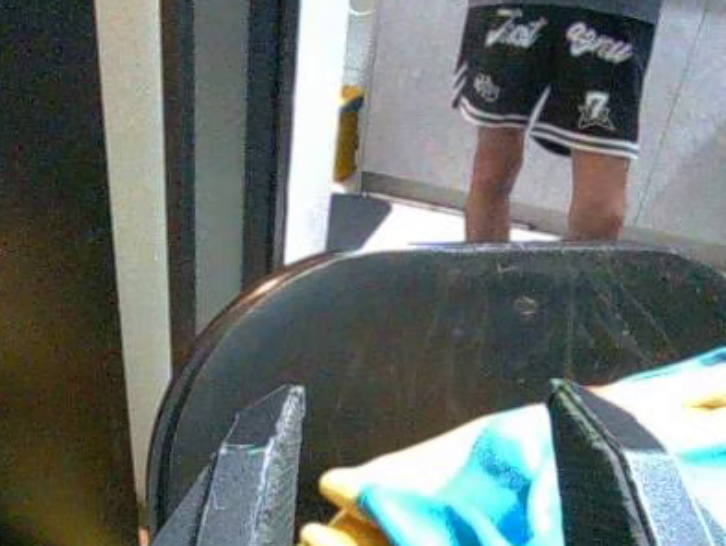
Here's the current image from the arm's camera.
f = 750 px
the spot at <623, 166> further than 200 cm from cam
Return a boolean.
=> False
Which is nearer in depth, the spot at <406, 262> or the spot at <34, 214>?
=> The spot at <34, 214>.
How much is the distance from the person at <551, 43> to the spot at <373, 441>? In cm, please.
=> Approx. 90 cm.
